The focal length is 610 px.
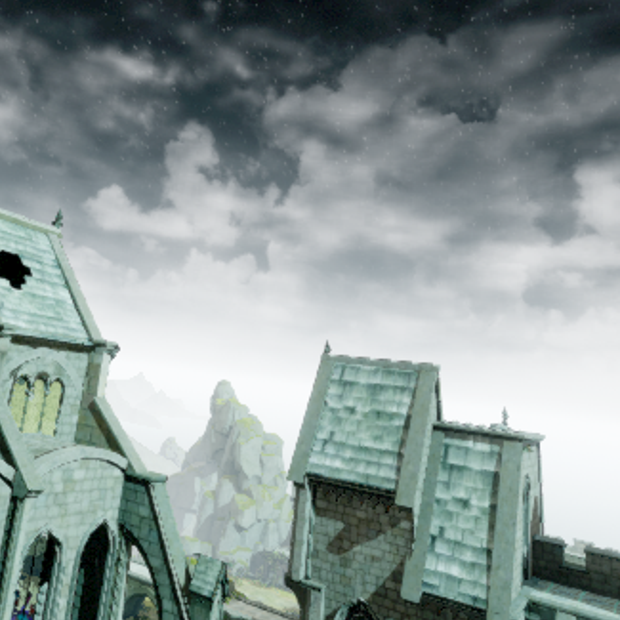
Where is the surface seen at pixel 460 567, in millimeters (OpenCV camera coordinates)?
(5399, 9499, 25492)

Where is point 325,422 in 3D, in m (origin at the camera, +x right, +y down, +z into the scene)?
(0.48, 4.99, 29.12)

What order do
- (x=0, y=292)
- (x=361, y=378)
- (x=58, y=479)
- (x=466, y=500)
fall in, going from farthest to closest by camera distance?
1. (x=361, y=378)
2. (x=466, y=500)
3. (x=0, y=292)
4. (x=58, y=479)

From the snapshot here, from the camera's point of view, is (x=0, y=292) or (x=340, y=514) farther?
(x=340, y=514)

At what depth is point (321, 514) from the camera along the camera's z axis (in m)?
27.9

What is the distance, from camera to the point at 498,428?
33.3m

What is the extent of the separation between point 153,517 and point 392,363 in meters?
12.4

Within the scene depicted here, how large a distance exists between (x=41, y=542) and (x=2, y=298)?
46016 millimetres

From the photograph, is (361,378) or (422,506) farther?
(361,378)

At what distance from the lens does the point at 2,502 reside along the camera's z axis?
20.5m

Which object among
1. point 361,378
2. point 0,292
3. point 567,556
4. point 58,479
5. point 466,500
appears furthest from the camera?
point 567,556

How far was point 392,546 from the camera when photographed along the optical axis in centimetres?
2651

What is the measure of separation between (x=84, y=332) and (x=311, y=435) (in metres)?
11.5

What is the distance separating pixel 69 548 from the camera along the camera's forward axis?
2335 cm

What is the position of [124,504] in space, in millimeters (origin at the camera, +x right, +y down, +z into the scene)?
(-7797, 7974, 25634)

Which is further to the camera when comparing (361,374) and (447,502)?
(361,374)

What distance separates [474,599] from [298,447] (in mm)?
8615

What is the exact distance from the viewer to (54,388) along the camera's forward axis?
28793 mm

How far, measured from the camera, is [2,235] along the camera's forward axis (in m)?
27.3

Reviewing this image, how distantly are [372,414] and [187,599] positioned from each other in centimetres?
1064

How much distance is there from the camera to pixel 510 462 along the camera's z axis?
1057 inches

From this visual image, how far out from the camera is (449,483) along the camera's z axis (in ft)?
89.7

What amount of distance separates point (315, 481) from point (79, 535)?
1002cm
